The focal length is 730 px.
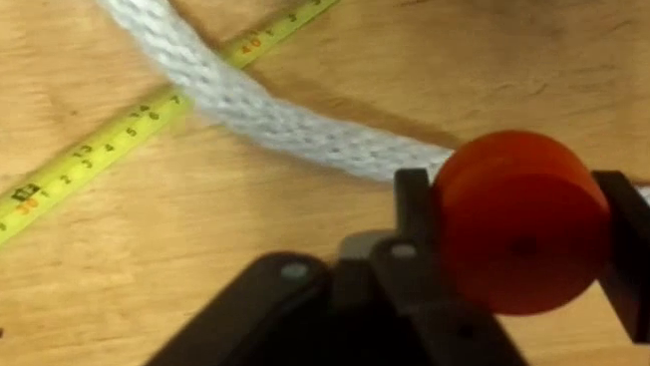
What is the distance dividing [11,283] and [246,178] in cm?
9.5

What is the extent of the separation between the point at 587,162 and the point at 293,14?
12.5cm

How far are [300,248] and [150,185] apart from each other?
0.198 ft

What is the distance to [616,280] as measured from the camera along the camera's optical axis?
14.8cm

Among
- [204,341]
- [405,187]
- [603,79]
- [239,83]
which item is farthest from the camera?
[603,79]

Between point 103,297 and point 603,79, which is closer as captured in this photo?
point 603,79

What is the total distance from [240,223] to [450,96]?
9.1cm

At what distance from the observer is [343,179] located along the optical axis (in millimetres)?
273

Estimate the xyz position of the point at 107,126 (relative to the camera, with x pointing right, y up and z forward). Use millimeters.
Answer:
(-75, 20, 259)

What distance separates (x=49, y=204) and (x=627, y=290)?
20.2 centimetres

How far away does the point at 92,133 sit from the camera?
260 millimetres

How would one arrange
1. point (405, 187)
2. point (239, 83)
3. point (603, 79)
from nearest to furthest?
point (405, 187), point (239, 83), point (603, 79)

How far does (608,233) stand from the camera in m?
0.15

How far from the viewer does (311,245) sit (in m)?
0.28

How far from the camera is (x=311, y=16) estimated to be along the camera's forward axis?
0.25m

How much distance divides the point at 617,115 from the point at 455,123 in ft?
0.20

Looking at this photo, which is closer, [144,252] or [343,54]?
[343,54]

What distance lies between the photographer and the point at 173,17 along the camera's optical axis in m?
0.23

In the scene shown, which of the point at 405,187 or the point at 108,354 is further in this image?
the point at 108,354

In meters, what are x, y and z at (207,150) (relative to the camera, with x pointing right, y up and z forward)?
(-0.042, 0.012, 0.266)

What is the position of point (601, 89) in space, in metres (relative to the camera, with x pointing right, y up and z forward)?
(0.103, 0.035, 0.263)

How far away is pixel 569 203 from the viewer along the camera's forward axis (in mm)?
148

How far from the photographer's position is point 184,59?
8.96 inches
